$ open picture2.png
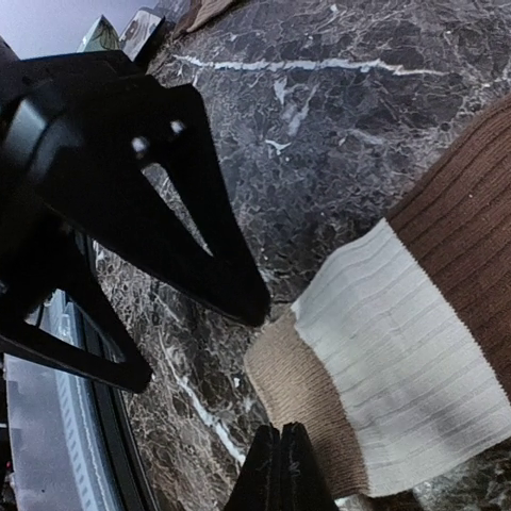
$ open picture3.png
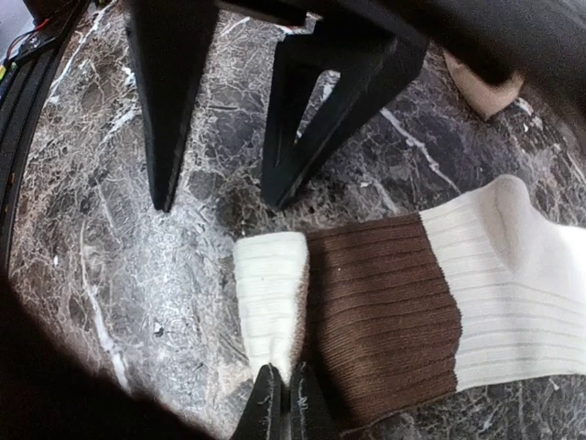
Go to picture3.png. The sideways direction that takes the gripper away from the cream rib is left.
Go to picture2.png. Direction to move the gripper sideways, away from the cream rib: left.
